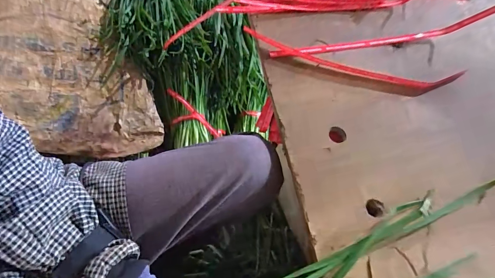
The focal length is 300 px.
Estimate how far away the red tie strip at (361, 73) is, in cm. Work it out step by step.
Edges: (245, 29), (463, 74)
Real size ≈ 31.9 cm
Size in pixels = √((463 − 245)² + (74 − 29)²) = 223 px
Distance = focal length × real size ÷ size in pixels = 300 × 31.9 ÷ 223 = 42.9 cm
